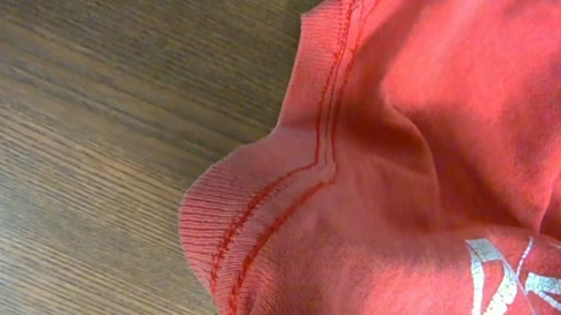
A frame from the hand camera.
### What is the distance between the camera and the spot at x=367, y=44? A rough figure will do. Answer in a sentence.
It's roughly 18 centimeters from the lens.

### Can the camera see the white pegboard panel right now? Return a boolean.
False

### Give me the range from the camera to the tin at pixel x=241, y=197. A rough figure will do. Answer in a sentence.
There isn't a tin in this view.

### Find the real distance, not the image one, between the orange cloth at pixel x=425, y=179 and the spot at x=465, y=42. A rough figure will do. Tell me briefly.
About 6 centimeters, straight-line.

